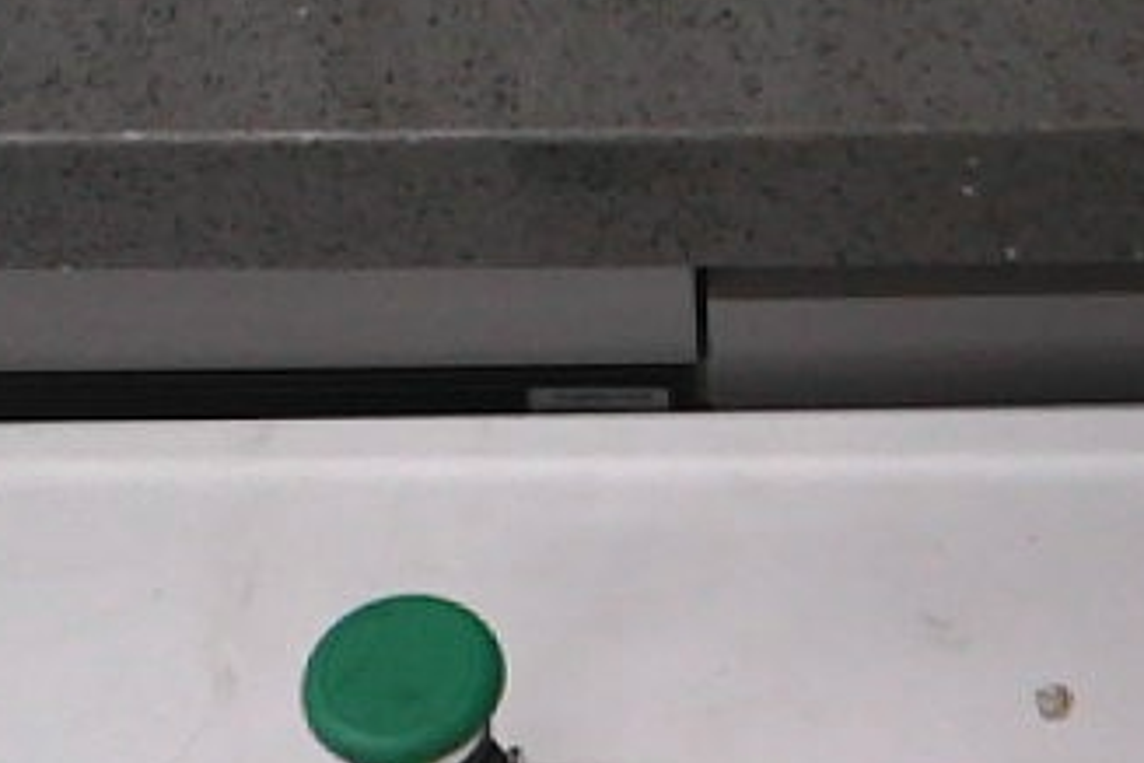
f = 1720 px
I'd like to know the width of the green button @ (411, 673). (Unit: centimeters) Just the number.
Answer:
3.7
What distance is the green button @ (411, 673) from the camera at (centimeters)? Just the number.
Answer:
32.2
